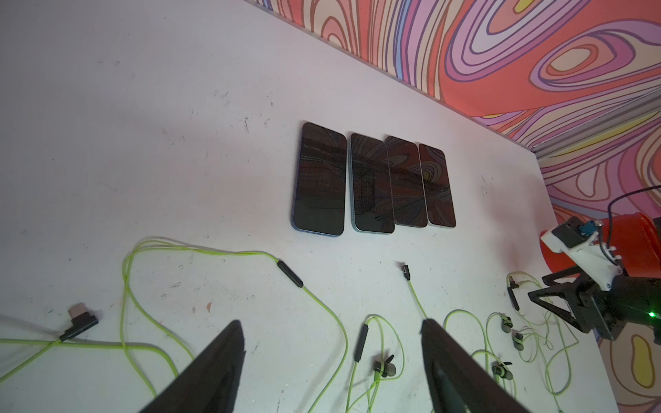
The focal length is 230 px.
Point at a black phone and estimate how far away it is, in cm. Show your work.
Position in the image: (409, 207)
Edges: (401, 139), (411, 226)
Apparent span = √((411 - 401)² + (226 - 139)²) = 88 px
Actual span ≈ 14.9 cm
Distance = focal length × actual span / apparent span = 230 × 14.9 / 88 = 38.9 cm
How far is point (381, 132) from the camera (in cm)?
41.1
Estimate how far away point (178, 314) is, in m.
0.21
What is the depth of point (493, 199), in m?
0.51
